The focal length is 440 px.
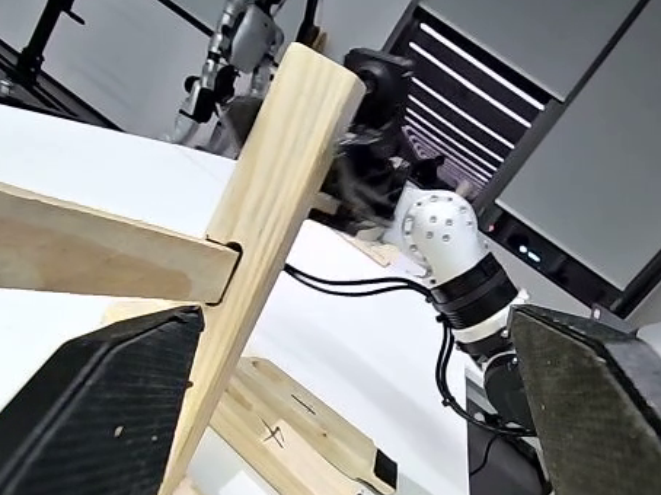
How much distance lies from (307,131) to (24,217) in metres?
0.12

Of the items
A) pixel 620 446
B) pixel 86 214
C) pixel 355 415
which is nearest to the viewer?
pixel 620 446

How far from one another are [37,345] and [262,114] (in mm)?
204

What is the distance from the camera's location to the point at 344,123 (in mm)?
223

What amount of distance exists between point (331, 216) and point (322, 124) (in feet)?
0.31

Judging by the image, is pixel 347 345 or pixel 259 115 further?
pixel 347 345

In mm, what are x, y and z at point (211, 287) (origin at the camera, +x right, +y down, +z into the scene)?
(-55, 19, 208)

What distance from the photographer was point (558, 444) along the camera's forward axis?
0.07 metres

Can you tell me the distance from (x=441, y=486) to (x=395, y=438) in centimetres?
6.0

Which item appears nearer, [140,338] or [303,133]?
[140,338]

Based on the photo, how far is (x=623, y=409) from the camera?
0.06 meters

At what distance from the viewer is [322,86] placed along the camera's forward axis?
0.21 m

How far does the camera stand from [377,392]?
48.6 centimetres

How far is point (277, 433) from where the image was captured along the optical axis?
0.29 m

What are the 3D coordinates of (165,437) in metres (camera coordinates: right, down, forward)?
(-0.031, 0.036, 0.082)

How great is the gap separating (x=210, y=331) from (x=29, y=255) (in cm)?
8.9

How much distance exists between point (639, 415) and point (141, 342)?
0.07 metres

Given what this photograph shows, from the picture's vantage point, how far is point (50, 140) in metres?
0.57

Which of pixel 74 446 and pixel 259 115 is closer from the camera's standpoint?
pixel 74 446

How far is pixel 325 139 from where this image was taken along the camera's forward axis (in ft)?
0.70

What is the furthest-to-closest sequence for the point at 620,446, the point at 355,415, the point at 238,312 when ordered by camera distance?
the point at 355,415
the point at 238,312
the point at 620,446

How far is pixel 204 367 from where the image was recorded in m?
0.21

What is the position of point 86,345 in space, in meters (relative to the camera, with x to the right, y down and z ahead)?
(-0.037, 0.015, 0.069)
